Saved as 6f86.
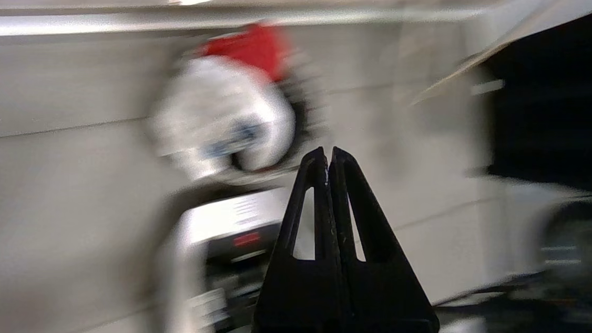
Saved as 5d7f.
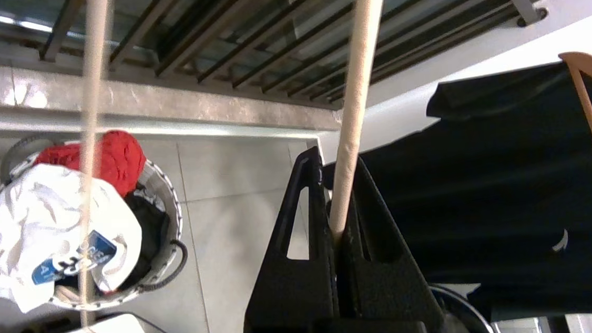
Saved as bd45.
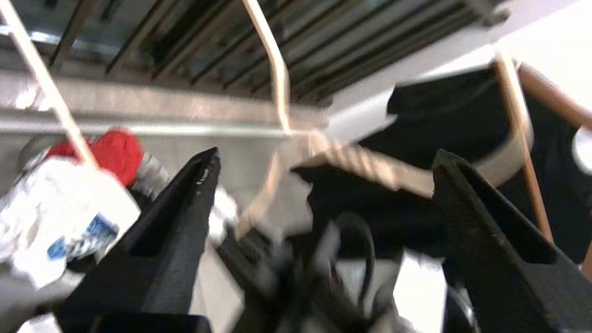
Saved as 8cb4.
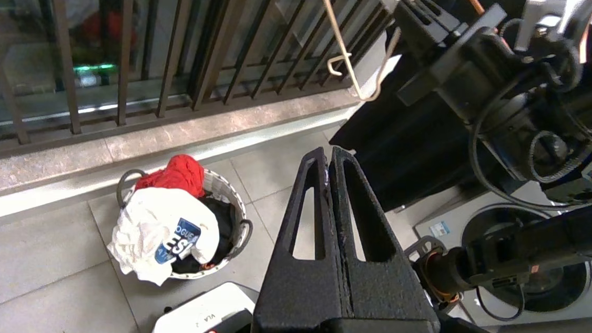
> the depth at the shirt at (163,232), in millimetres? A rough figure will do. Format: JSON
{"result_mm": 921}
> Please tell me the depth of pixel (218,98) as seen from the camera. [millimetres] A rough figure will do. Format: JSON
{"result_mm": 1329}
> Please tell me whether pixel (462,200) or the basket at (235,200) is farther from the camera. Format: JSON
{"result": "pixel (462,200)"}
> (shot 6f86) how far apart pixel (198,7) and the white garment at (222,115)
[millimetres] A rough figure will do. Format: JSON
{"result_mm": 347}
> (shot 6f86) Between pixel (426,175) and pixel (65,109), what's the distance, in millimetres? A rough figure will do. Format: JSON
{"result_mm": 1403}
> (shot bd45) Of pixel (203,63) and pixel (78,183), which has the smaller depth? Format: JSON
{"result": "pixel (78,183)"}
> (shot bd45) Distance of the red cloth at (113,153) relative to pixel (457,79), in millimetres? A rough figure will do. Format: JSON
{"result_mm": 846}
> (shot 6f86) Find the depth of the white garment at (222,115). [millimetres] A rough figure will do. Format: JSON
{"result_mm": 740}
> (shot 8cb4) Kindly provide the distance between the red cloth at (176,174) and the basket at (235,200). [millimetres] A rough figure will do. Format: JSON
{"result_mm": 215}
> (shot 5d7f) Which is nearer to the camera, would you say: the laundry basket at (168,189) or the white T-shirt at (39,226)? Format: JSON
{"result": "white T-shirt"}
